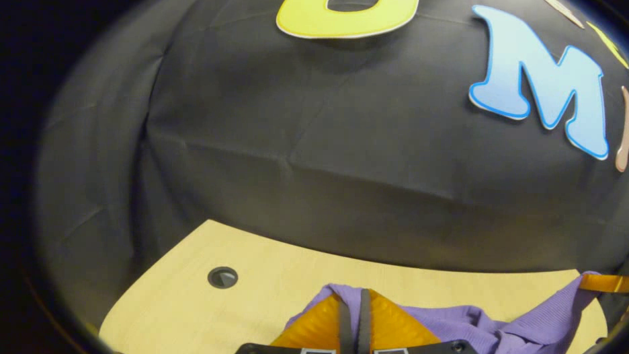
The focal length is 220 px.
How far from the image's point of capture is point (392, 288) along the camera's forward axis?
1.088 feet

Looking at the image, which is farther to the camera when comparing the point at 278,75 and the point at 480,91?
the point at 278,75

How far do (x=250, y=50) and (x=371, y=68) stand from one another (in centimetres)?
28.4

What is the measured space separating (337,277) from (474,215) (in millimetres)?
296

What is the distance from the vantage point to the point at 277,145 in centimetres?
41.9

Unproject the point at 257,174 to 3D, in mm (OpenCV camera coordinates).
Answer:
(-123, -7, 454)

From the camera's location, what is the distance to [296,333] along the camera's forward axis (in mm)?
78

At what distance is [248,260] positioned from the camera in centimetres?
39.0

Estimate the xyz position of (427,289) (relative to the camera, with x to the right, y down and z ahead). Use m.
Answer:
(0.211, 0.247, 0.321)

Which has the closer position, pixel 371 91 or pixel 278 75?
pixel 371 91

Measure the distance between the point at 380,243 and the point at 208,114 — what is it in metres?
0.524

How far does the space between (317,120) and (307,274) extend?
323 millimetres

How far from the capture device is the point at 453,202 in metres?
0.320

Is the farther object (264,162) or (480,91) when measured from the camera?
(264,162)

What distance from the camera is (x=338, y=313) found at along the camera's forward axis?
9.6 centimetres

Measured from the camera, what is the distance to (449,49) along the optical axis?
0.256m

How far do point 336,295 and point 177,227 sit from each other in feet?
2.679

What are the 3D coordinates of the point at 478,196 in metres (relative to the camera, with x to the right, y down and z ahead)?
(0.288, 0.035, 0.299)

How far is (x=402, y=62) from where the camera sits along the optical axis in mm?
300

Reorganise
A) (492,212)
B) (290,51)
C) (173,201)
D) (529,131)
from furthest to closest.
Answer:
(173,201), (290,51), (492,212), (529,131)

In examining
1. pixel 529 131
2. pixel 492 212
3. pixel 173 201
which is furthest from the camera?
pixel 173 201

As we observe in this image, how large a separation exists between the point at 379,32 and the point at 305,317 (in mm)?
456

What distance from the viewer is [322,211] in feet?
1.380
